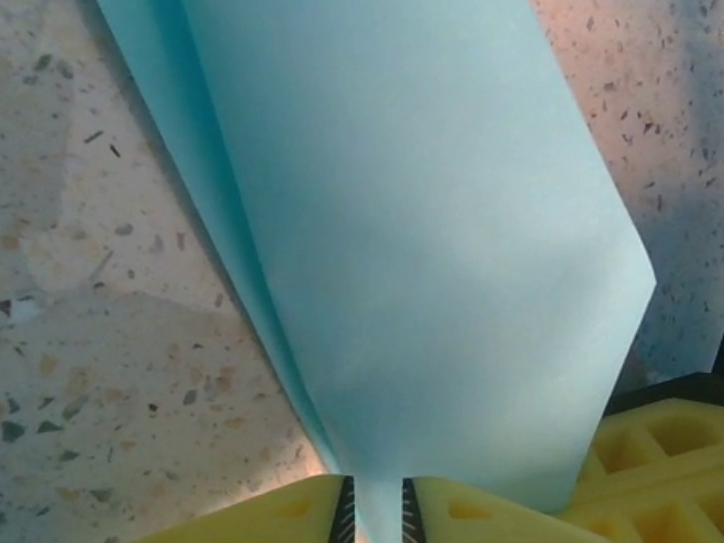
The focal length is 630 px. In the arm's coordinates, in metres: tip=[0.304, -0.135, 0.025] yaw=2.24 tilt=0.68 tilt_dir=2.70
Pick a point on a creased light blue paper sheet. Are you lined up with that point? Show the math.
Creased light blue paper sheet: at (336, 52)
Where the gripper would land, going straight down: (329, 466)
Offset right in the picture ≈ -0.002 m
Offset up in the picture ≈ 0.065 m
Picture right, in the arm's axes = (cos(yaw), sin(yaw)) = (cos(2.24), sin(2.24)) = (-0.620, 0.784)
Picture up, in the arm's axes = (-sin(yaw), cos(yaw)) = (-0.784, -0.620)
Move = offset right × picture right + offset up × picture up = -0.002 × (-0.620, 0.784) + 0.065 × (-0.784, -0.620) = (-0.050, -0.042) m
Target = tip + move = (0.304, -0.135) + (-0.050, -0.042) = (0.254, -0.177) m
Length of the move = √((-0.050)² + (-0.042)²) = 0.065 m
Lined up (within 0.02 m)? 0.065 ≥ 0.02, so no
